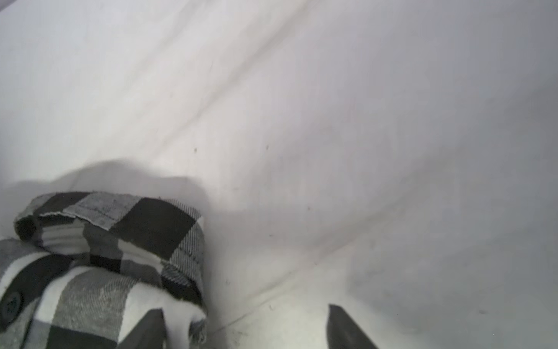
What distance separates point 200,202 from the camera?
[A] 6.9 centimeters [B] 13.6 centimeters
[B]
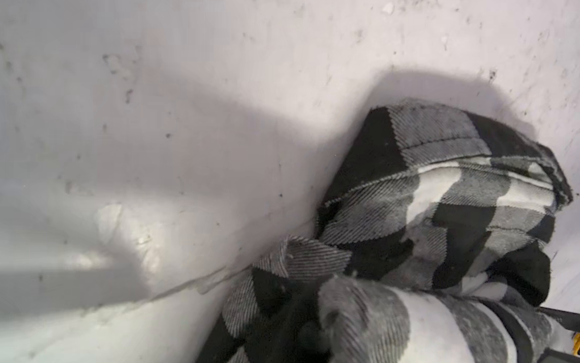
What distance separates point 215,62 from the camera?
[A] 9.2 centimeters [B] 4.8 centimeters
[A]
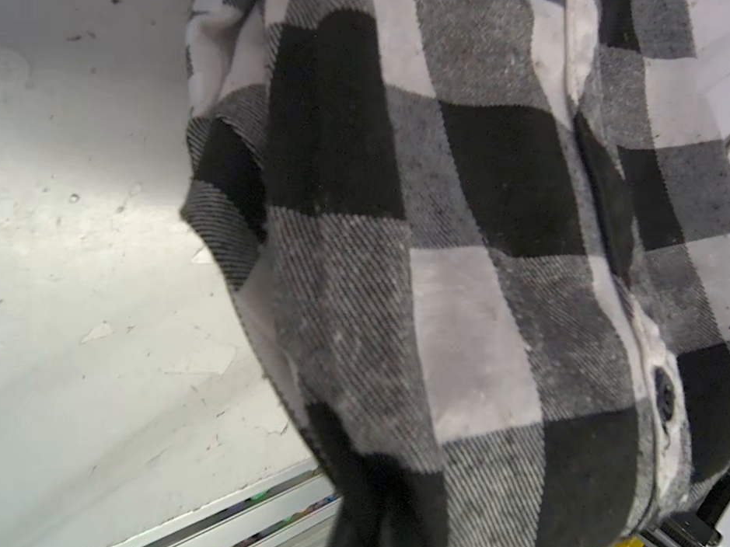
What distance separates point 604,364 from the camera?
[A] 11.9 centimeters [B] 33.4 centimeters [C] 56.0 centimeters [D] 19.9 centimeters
[A]
